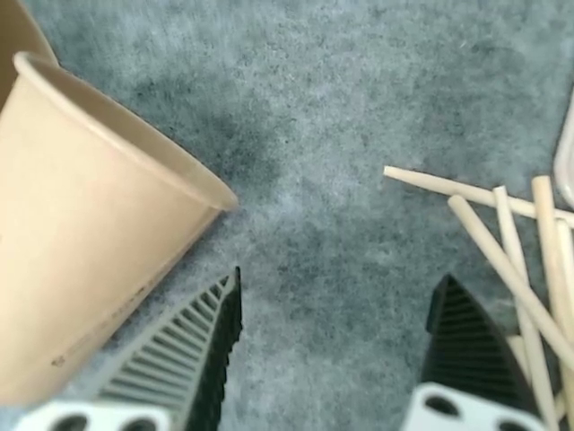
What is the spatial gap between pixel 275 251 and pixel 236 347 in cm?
3.9

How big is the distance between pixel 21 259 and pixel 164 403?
4.8 cm

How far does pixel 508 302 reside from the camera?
14.8 cm

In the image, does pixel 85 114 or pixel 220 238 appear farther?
pixel 220 238

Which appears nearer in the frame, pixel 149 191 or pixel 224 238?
pixel 149 191

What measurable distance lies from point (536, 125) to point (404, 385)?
11.2 cm

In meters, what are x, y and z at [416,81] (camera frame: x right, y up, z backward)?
(0.056, 0.054, -0.167)

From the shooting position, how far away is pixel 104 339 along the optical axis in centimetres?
11.8

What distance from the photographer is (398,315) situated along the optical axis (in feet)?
0.497

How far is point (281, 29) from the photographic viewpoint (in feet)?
0.577

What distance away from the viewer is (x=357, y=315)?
0.152 meters

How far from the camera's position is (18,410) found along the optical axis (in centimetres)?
15.0

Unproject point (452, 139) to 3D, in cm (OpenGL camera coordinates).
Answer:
(6.8, 2.9, -16.1)

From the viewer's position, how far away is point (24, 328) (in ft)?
0.327

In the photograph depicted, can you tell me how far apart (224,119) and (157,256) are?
8.2 centimetres

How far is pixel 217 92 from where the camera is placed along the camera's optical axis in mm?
173

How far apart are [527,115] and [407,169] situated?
0.169ft

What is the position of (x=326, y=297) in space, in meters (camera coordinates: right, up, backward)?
(0.018, -0.032, -0.154)

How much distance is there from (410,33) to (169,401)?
0.163 m

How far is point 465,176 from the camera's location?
0.518 ft

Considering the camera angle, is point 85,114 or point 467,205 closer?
point 85,114
